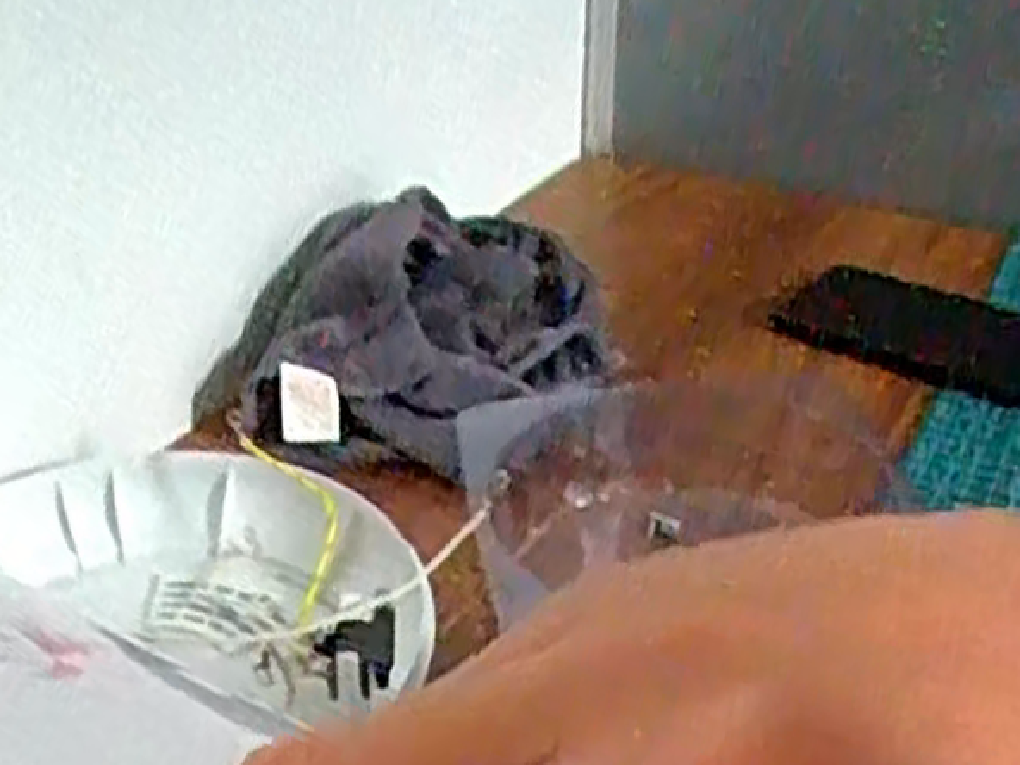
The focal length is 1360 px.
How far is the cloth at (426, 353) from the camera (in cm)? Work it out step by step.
Endpoints: (202, 381), (603, 381)
Actual size ≈ 19.6 cm
Size in pixels = 603 − 202 = 401 px
Distance = focal length × actual size ÷ size in pixels = 1360 × 19.6 ÷ 401 = 66.5 cm
